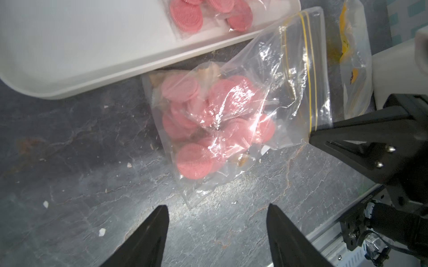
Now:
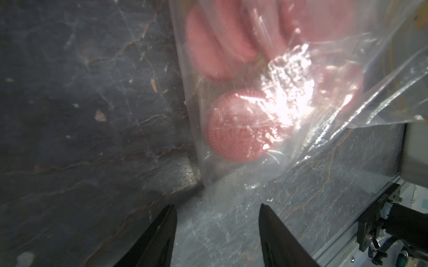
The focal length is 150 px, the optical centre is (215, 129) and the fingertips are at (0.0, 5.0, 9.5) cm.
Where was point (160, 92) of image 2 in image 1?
[154, 149]
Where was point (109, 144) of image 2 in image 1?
[133, 177]
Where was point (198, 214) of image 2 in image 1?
[182, 211]
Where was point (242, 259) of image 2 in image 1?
[218, 244]
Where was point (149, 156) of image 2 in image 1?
[152, 180]
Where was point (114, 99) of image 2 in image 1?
[135, 156]
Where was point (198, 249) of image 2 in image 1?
[184, 234]
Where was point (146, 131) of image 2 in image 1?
[149, 168]
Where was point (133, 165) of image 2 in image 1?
[144, 186]
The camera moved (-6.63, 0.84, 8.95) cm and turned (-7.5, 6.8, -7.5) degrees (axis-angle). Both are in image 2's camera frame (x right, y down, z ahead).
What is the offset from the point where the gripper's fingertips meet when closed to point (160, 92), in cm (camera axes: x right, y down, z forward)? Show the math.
Match in image 1: (154, 149)
Lens distortion: small
Corrected for the turn = (154, 149) rotated by (7.5, -6.8, 7.5) degrees = (132, 120)
Parallax in x = 132 − 160 = -28 px
Pixels from centre = 132 − 215 = -83 px
Depth = (focal length × move right − pixels from centre × move ahead) / parallax = (150 × (-6.63) − (-83) × 8.95) / (-28) = (-994.5 − (-742.85)) / (-28) = -251.65 / (-28) = 9.0 cm
Right of the camera = (x − centre x) × depth / focal length = (160 − 215) × 9.0 / 150 = -3.3 cm
Down from the camera = (y − centre y) × depth / focal length = (92 − 129) × 9.0 / 150 = -2.2 cm
Offset = (right, down, depth) − fingertips = (-3.3, -2.2, 9.0) − (0.0, 5.0, 9.5) = (-3.3, -7.2, -0.5) cm
Between the fingers? no
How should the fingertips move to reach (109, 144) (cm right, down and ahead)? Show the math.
Match in image 1: (133, 177)
Lens distortion: small
Corrected for the turn = (133, 177) rotated by (7.5, -6.8, 7.5) degrees = (106, 146)
Parallax in x = 106 − 109 = -3 px, too small to triangulate
Depth ≈ 8.0 cm
Right of the camera = (x − centre x) × depth / focal length = (109 − 215) × 8.0 / 150 = -5.7 cm
Down from the camera = (y − centre y) × depth / focal length = (144 − 129) × 8.0 / 150 = 0.8 cm
Offset = (right, down, depth) − fingertips = (-5.7, 0.8, 8.0) − (0.0, 5.0, 9.5) = (-5.7, -4.2, -1.5) cm
Between the fingers? no
